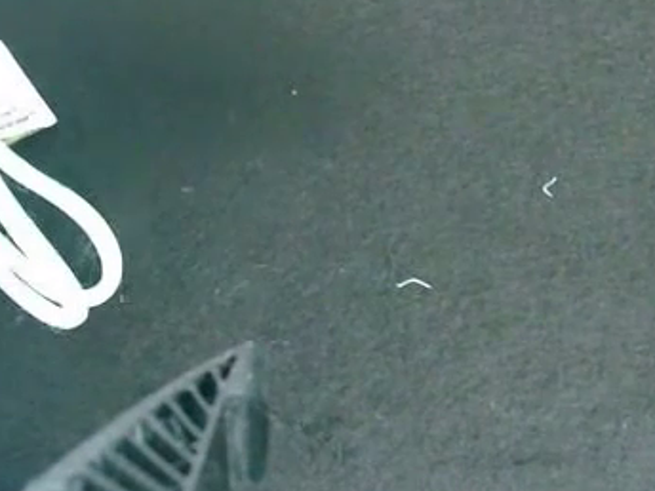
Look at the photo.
The black table at (551, 21) is how far from the camera? around 24.9 cm
How much distance separates the camera from the point at (305, 90)? around 24.8 cm
What distance is the point at (280, 314) from the camera at? around 24.0 cm
Please determine how far apart the black table at (551, 21) and the point at (280, 314) are. around 11.5 cm
